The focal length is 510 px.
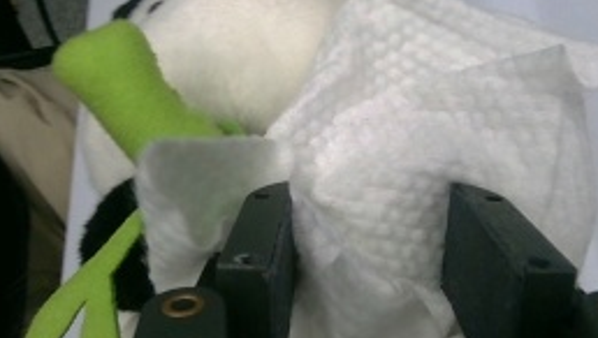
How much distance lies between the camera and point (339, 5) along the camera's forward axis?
12.4cm

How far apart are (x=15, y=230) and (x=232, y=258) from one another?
0.33 metres

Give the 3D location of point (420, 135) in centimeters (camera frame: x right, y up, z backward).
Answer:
(2.7, 0.7, -10.9)

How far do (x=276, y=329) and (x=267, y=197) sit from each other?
2.8 centimetres

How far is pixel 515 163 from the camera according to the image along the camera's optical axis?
106 millimetres

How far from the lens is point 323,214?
98 millimetres

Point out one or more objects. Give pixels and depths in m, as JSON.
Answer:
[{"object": "white wipe", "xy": [434, 174], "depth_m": 0.104}]

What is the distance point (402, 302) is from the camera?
0.09m

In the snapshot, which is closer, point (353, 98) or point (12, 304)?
point (353, 98)

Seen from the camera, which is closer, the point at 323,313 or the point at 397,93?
the point at 323,313

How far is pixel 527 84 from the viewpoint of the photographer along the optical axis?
0.359 ft

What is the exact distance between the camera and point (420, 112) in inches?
4.48

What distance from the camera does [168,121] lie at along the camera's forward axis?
0.10 m

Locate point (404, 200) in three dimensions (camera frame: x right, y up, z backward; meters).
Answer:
(0.022, -0.006, -0.103)

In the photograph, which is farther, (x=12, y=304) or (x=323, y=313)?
(x=12, y=304)

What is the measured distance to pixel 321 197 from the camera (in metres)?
0.10

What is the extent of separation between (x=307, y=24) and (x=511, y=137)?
58mm

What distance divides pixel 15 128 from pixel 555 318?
383 millimetres
